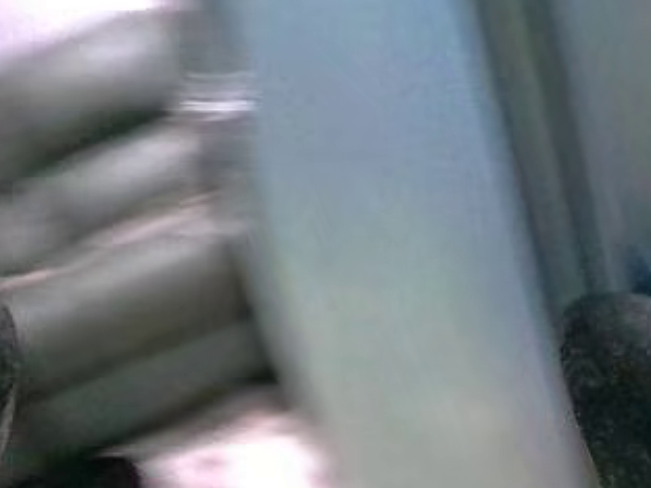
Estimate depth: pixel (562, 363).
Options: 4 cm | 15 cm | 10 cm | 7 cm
10 cm
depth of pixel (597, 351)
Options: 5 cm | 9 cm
9 cm
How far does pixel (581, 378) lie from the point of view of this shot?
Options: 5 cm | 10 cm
10 cm
